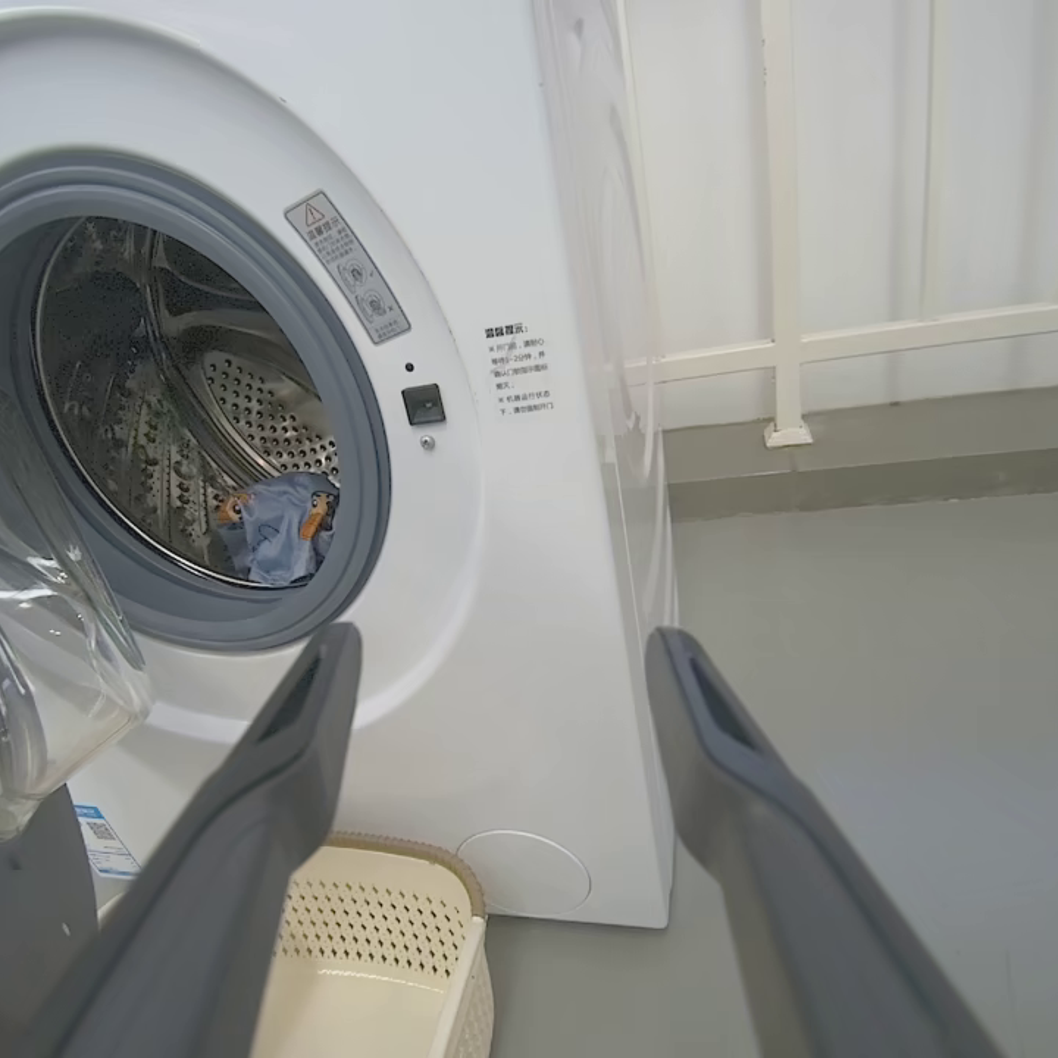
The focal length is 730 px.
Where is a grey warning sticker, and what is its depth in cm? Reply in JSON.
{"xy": [315, 218], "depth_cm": 36.6}
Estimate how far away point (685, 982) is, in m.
0.526
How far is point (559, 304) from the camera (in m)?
0.343
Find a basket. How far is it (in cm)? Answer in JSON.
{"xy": [381, 994], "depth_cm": 57.3}
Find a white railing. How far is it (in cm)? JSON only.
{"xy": [798, 347], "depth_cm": 108.2}
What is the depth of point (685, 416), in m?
1.181
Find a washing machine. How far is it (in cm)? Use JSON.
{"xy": [256, 222], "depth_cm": 37.6}
